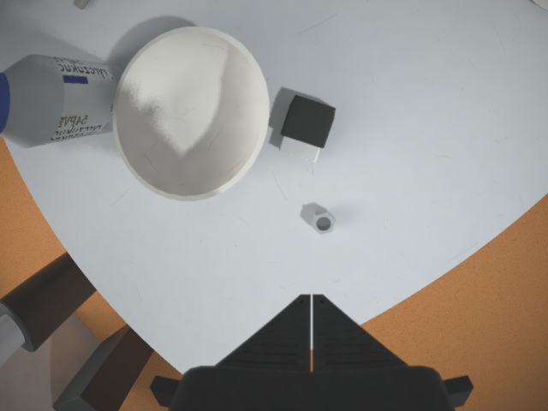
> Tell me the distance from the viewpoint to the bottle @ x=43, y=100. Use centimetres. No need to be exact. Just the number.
10
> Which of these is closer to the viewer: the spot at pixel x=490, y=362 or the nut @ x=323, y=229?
nut @ x=323, y=229
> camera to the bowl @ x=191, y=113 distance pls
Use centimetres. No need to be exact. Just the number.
16
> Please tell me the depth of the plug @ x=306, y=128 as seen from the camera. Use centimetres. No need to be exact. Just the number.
15
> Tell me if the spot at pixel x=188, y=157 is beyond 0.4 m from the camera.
No
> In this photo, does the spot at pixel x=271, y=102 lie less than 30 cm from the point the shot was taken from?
Yes
